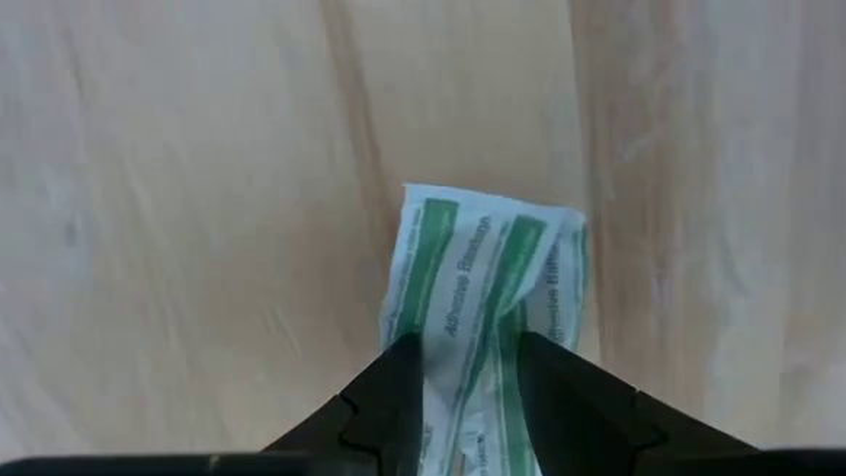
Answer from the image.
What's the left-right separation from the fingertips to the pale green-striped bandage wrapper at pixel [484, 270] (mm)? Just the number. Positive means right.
3
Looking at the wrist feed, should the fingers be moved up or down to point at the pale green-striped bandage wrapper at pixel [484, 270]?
up
